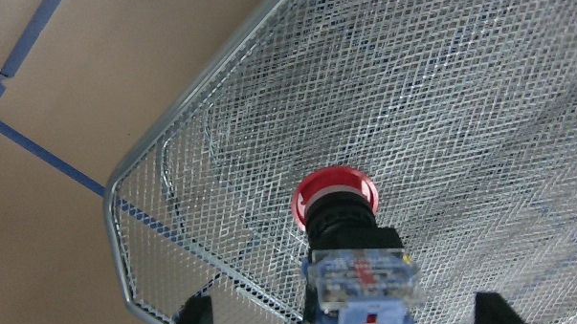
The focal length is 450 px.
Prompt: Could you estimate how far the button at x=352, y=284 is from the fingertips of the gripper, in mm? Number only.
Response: 10

